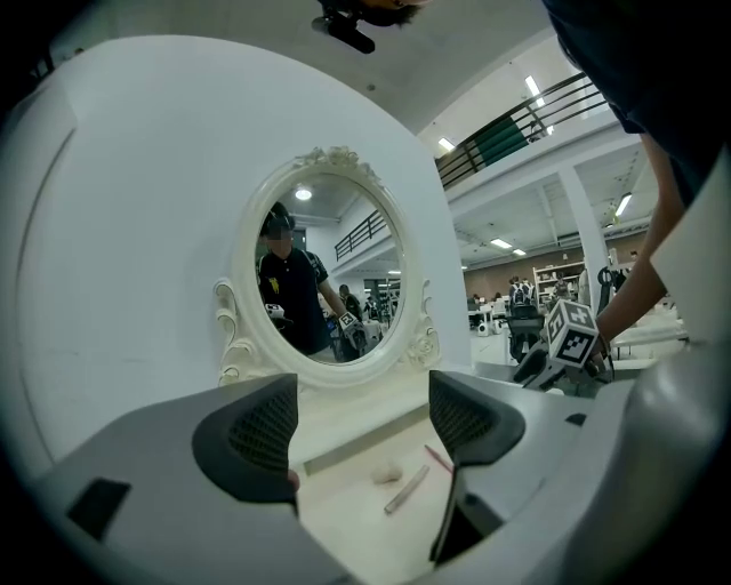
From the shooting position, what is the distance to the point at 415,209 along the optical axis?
0.68m

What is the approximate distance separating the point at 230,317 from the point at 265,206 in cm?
27.2

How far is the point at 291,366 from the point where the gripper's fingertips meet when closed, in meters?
0.30

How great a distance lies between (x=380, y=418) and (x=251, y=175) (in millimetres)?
667

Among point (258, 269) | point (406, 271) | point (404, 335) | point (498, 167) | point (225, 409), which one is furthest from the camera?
point (498, 167)

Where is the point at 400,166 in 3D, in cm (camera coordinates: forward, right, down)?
(68.6, 16.5, -56.2)

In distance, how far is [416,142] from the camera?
0.86 metres

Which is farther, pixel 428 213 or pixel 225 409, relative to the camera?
pixel 428 213

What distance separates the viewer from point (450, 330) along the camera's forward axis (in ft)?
2.28

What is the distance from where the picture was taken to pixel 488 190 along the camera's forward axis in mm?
1803

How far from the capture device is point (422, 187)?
755mm

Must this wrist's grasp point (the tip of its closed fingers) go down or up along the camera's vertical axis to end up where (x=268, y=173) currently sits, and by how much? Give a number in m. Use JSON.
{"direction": "up", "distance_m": 0.359}

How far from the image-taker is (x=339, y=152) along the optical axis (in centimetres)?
45.9

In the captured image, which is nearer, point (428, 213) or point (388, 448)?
point (388, 448)

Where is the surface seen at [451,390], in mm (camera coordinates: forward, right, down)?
(64, 38, 44)

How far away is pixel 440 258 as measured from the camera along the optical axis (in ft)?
2.38

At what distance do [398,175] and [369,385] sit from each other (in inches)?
31.47

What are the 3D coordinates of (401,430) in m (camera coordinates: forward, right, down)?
(0.380, 0.099, 0.379)

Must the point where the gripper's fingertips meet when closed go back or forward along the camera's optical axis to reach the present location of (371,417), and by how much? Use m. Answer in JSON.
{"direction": "forward", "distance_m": 0.228}

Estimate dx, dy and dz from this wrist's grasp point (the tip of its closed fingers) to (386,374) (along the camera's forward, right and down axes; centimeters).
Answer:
(35.9, 5.7, 19.6)

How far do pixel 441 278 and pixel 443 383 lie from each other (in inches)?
27.77

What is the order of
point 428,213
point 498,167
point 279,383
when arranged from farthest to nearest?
point 498,167
point 428,213
point 279,383

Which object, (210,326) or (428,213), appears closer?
(210,326)

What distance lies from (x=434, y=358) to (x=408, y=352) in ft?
0.43

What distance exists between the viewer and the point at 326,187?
0.50 m

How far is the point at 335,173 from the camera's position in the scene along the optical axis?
486mm

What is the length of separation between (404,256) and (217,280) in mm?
555
